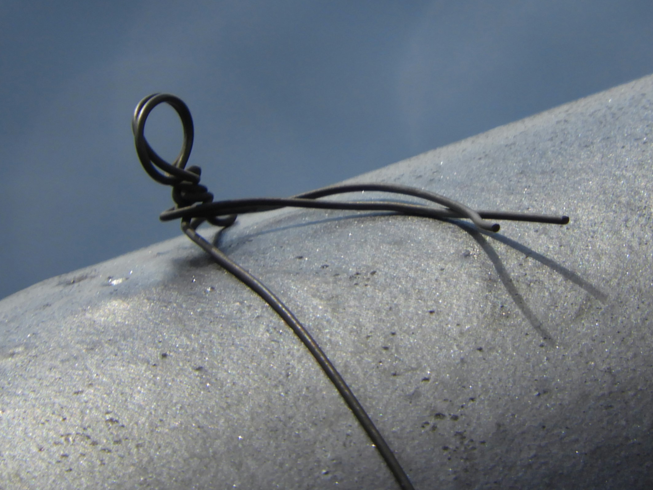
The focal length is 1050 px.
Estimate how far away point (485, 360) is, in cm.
11.2
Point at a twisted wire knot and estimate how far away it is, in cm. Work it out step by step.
Position in the image: (177, 168)
Edges: (143, 98), (214, 225)
Apparent size = √((214 - 143)² + (225 - 98)²) = 145 px
True size ≈ 2.0 cm
Distance = focal length × true size / apparent size = 1050 × 2.0 / 145 = 14.5 cm
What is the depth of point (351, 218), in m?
0.135
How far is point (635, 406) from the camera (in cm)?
10.8
